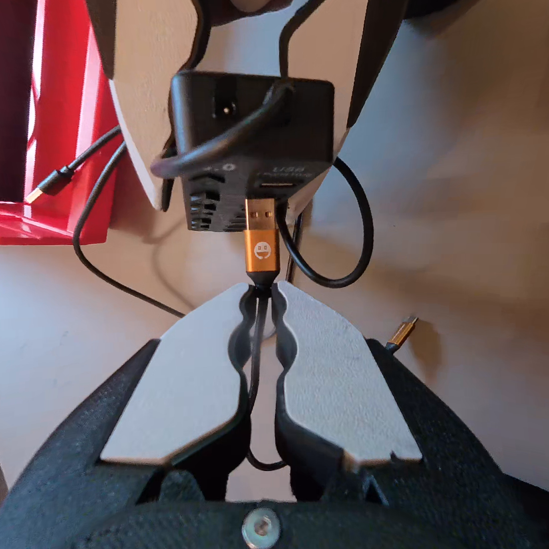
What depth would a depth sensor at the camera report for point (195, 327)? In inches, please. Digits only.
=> 3.8
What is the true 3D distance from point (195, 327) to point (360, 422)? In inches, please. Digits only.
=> 2.1
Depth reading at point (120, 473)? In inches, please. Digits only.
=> 2.2
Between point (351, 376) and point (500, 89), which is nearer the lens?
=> point (351, 376)
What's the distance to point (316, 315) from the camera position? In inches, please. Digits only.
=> 4.1
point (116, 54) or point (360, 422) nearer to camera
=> point (360, 422)
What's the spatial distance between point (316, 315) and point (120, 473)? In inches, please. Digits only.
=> 2.7
